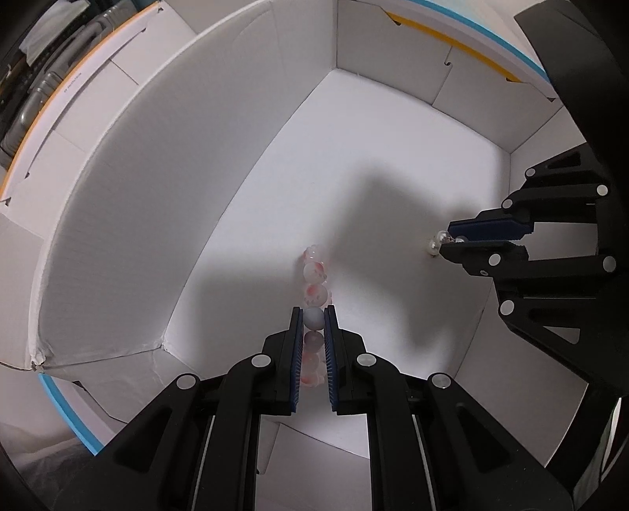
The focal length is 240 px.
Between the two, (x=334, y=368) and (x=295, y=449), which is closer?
(x=334, y=368)

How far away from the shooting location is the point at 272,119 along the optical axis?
17.1cm

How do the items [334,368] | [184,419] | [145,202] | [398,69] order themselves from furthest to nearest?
[398,69] → [145,202] → [334,368] → [184,419]

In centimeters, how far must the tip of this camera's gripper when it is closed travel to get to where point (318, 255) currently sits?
5.1

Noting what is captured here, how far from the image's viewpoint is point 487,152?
184mm

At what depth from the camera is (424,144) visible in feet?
0.61

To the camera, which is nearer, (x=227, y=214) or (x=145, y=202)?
(x=145, y=202)

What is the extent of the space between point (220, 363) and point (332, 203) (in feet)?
0.48

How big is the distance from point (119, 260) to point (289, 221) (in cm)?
11.8

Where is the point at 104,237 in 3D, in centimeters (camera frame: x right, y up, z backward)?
(-9.7, 1.0, -8.2)

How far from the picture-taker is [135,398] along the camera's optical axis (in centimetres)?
8.8

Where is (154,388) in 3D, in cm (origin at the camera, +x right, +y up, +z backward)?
(-9.7, -8.1, -10.9)

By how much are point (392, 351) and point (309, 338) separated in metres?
0.07

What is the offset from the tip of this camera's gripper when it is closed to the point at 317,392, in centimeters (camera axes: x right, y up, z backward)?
(0.4, -6.1, -2.1)

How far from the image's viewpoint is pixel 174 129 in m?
0.09

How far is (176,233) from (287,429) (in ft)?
0.52

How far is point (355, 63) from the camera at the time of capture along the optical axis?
19.0 centimetres

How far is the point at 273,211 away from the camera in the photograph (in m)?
0.18

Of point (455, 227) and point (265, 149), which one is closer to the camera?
point (455, 227)

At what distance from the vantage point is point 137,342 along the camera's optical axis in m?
0.13

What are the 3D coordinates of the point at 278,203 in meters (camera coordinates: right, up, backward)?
(-0.026, 0.041, -0.178)

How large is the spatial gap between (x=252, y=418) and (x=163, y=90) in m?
0.13

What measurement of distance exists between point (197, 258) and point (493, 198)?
0.865ft

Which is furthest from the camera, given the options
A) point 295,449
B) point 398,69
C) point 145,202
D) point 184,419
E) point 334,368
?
point 398,69

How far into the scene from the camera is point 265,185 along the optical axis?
0.18 metres

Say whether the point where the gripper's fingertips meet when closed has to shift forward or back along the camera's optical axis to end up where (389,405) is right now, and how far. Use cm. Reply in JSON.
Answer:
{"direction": "back", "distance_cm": 7.5}

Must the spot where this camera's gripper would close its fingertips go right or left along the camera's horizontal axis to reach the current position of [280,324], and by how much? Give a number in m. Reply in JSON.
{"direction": "left", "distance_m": 0.022}
